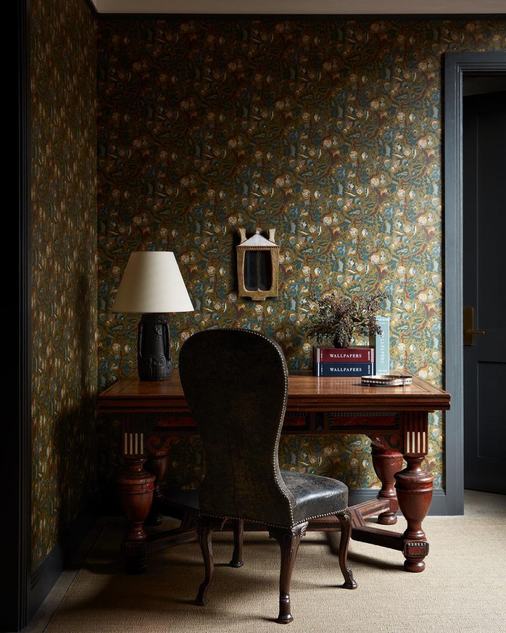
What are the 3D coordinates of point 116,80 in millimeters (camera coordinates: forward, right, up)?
(3613, -759, 1313)

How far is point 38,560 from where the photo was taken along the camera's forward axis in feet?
8.48

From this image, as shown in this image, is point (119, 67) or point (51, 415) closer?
point (51, 415)

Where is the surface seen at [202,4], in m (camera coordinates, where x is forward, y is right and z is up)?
(3.56, -0.28, 1.71)

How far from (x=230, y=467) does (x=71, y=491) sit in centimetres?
106

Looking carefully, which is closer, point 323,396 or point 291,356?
point 323,396

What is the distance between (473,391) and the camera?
4.20 metres

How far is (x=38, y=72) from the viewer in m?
2.62

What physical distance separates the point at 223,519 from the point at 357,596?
650 mm

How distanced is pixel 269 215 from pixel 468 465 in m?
2.10

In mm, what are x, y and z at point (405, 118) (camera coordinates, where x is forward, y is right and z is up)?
(3635, 852, 1108)

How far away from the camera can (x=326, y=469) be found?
369 centimetres

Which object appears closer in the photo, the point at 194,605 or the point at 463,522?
the point at 194,605

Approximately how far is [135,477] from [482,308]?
2.48 m

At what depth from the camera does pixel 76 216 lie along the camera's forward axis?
3.19 meters

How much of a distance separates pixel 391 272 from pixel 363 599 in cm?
177

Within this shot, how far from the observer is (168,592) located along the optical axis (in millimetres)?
2703

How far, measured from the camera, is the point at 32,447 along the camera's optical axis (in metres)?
2.53

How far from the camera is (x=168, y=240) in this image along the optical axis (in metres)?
3.64

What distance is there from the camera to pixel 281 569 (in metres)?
2.43

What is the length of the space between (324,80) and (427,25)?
65 centimetres
